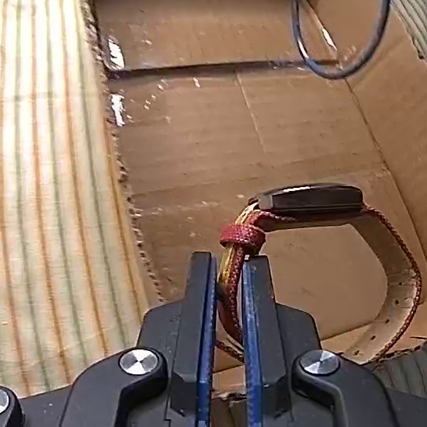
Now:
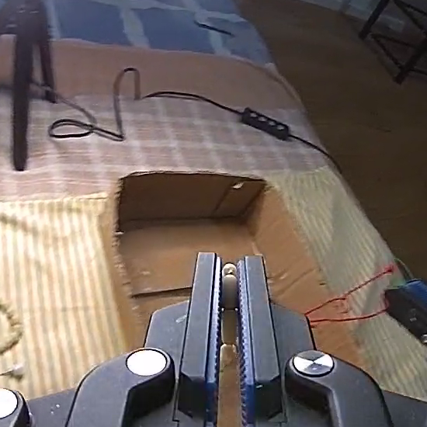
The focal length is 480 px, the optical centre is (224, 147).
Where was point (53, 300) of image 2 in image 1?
[2, 86]
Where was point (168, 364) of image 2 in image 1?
on the gripper
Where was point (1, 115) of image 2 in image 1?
out of view
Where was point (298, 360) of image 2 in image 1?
on the gripper
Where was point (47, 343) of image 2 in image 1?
out of view
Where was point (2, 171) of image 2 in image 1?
out of view
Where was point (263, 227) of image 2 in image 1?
out of view
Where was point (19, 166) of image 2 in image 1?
out of view
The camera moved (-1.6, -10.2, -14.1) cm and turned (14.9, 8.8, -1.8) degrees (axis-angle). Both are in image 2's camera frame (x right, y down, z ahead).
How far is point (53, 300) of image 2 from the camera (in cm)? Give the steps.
Match in image 1: (2, 86)
Lens distortion: too large to triangulate
Depth by eye ≈ 36.0 cm
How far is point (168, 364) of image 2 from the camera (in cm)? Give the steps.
Match in image 1: it moves with the camera, so can't triangulate
Depth by eye ≈ 7.7 cm
